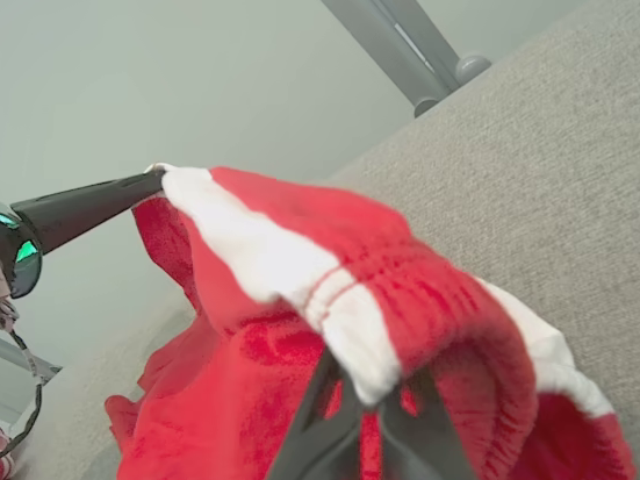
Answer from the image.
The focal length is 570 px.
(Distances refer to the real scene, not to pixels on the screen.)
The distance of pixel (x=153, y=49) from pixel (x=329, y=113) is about 189 millimeters.
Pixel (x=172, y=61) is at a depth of 616 millimeters.
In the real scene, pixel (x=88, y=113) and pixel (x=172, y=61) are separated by 129 millimeters, point to point.
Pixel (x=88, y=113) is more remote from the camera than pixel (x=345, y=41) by 95 millimeters.
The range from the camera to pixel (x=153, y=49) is 610 millimeters.
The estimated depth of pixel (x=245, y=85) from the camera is 623 millimeters.
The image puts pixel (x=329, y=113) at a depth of 632 millimeters.
